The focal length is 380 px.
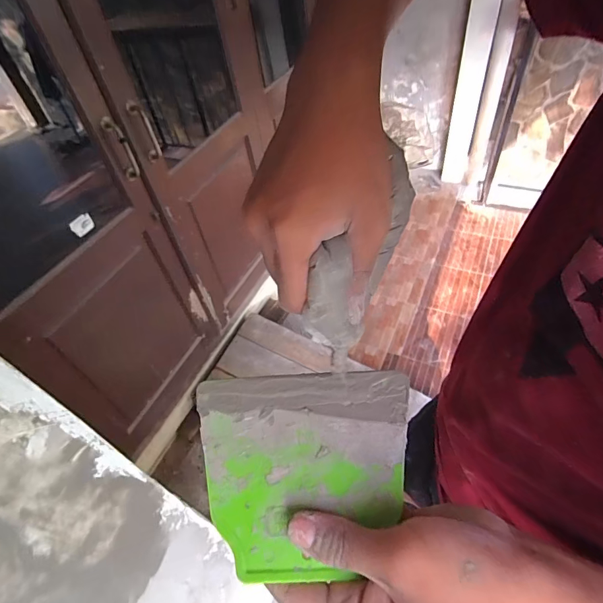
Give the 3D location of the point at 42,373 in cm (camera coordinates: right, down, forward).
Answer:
(-87.7, 24.5, 129.3)

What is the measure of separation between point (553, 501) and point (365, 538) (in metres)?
0.191

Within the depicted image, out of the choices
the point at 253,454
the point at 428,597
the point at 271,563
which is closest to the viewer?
the point at 428,597

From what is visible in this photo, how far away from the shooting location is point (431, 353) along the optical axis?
2.153 m

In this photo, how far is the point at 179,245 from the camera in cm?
154.1

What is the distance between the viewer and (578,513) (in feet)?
0.869

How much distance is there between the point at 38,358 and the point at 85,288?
10.87 inches

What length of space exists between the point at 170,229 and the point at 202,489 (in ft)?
3.468

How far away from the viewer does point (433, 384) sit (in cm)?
202.2

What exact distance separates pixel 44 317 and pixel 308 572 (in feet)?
4.542

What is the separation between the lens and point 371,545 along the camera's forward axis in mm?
173

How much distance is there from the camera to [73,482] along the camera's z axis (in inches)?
12.12

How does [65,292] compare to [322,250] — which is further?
[65,292]

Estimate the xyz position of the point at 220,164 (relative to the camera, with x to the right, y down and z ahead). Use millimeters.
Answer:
(-370, -622, 1733)

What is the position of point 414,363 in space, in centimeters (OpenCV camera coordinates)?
(63.0, 34.4, 212.7)

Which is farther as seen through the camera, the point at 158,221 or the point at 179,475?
the point at 179,475

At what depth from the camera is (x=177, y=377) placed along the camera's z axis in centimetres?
170.9

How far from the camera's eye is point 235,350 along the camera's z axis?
1886 mm

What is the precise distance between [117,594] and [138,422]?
123.8 centimetres

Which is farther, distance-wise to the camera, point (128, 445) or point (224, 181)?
point (224, 181)

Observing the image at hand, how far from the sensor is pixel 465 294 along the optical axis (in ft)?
7.995

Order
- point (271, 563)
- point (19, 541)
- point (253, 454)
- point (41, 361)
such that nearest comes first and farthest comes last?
point (271, 563), point (253, 454), point (19, 541), point (41, 361)

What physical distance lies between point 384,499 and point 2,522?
261 mm
